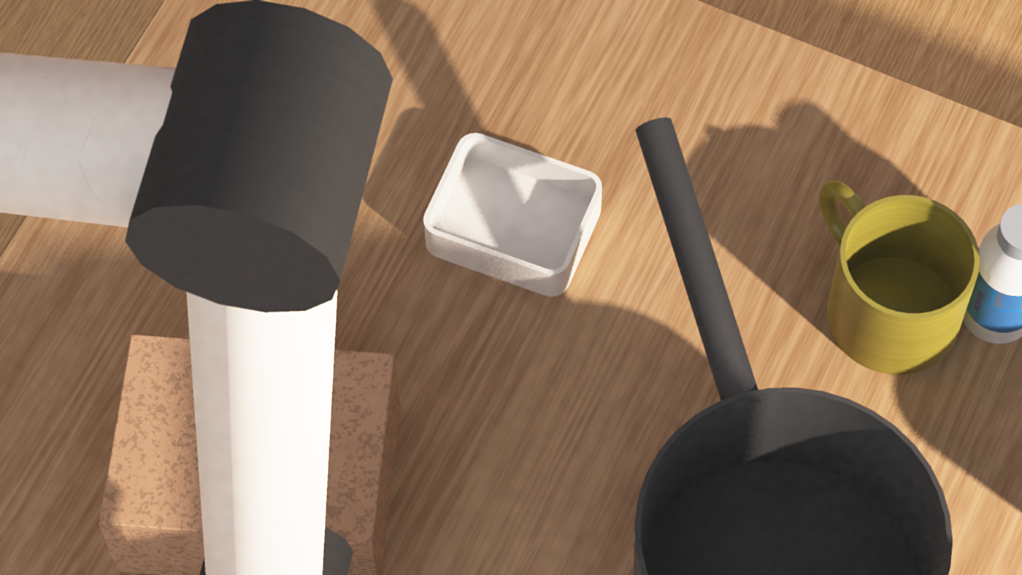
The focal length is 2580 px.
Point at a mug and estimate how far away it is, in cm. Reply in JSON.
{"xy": [898, 275], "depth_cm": 155.4}
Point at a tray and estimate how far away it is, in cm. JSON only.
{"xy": [512, 214], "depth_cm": 157.6}
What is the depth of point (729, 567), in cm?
147.1
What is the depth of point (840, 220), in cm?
154.6
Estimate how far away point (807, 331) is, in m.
1.542
